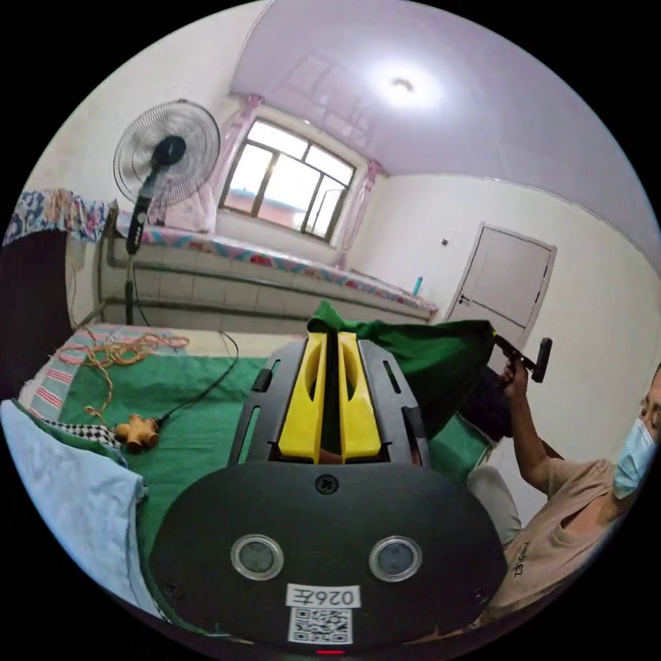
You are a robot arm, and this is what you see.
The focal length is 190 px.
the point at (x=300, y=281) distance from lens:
155 centimeters
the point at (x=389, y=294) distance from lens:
220 centimeters
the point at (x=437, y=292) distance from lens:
286 centimeters
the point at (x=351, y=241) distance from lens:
383 centimeters
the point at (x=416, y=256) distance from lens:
312 centimeters
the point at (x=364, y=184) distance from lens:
327 centimeters
